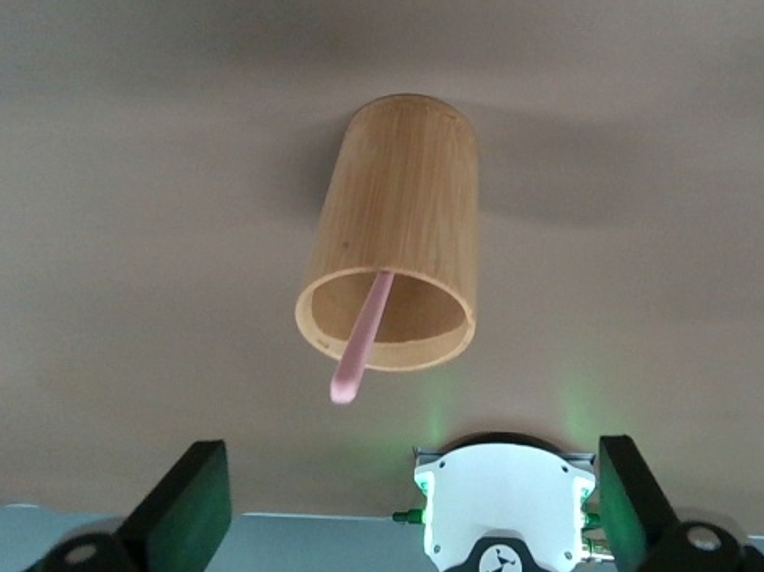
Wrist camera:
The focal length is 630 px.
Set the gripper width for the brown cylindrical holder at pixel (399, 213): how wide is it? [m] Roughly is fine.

0.08

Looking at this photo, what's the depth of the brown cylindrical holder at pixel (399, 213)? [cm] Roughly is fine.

29

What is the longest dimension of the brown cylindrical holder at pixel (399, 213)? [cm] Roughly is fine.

15

